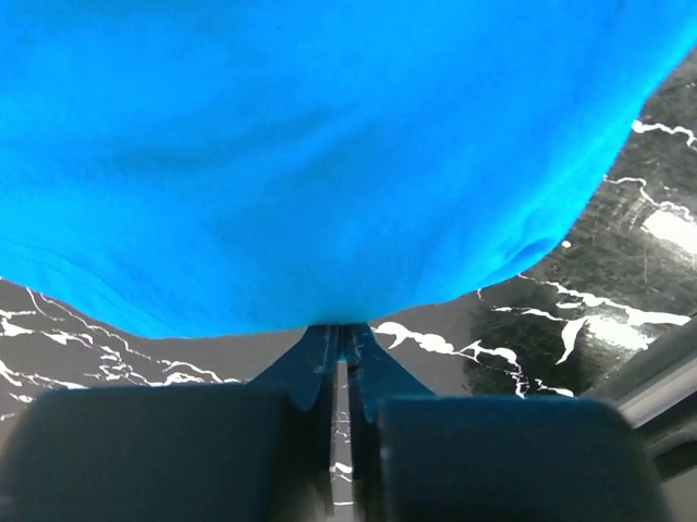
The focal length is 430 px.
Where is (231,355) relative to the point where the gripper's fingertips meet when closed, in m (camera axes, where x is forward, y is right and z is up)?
(0.022, -0.046, -0.017)

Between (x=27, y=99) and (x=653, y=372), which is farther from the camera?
(x=653, y=372)

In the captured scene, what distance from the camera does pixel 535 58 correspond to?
93mm

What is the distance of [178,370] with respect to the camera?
0.182m

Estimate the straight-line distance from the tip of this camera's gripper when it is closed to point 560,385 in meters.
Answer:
0.087

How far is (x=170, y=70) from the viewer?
0.103m

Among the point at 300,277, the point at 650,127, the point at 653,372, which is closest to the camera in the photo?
the point at 650,127

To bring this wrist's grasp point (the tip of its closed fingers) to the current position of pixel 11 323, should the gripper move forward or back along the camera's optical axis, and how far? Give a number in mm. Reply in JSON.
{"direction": "forward", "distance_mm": 26}

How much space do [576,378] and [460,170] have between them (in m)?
0.101

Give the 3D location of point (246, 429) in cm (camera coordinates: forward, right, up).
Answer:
(4.4, -1.1, -1.7)

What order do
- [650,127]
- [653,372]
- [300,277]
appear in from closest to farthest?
[650,127]
[300,277]
[653,372]

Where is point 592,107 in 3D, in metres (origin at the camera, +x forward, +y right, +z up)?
(0.096, 0.055, 0.036)

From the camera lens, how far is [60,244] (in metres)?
0.134

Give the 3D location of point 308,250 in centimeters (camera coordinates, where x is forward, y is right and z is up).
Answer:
(12.5, -1.2, 0.4)

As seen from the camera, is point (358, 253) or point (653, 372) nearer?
point (358, 253)

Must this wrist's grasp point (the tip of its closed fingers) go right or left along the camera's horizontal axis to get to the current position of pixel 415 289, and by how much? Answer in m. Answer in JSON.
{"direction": "right", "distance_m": 0.021}

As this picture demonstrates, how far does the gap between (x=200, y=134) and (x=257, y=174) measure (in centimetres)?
1.8

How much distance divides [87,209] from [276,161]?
6.1cm

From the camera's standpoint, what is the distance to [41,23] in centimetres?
10.1

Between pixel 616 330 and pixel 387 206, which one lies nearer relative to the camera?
pixel 387 206

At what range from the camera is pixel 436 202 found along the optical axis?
0.371 feet

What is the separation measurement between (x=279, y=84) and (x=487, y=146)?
2.09 inches

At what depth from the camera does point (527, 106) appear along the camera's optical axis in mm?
98

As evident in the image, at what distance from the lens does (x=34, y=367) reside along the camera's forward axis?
193 mm

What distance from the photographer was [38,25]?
10.2 cm

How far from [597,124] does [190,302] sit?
12.7cm

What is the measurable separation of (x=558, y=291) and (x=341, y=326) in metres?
0.070
